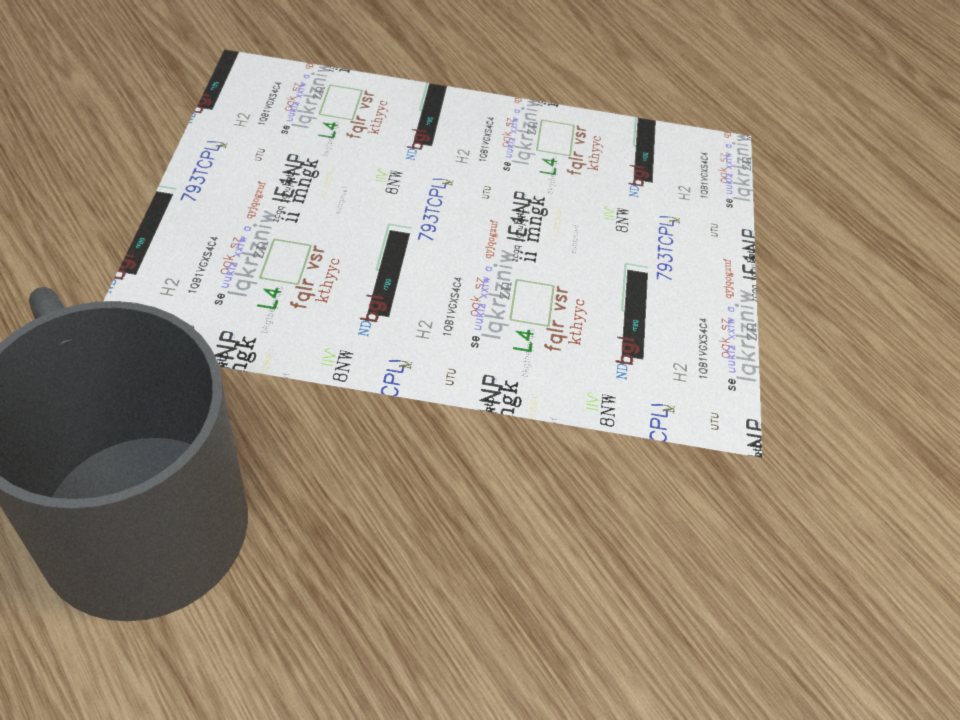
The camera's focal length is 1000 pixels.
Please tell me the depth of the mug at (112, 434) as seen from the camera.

15.6 inches

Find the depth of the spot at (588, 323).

18.3 inches

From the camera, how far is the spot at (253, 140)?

20.4 inches

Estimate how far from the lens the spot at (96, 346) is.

13.9 inches

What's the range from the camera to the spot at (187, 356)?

13.7 inches

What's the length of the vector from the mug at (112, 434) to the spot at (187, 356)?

2.8 inches

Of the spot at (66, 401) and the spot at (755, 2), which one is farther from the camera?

The spot at (755, 2)

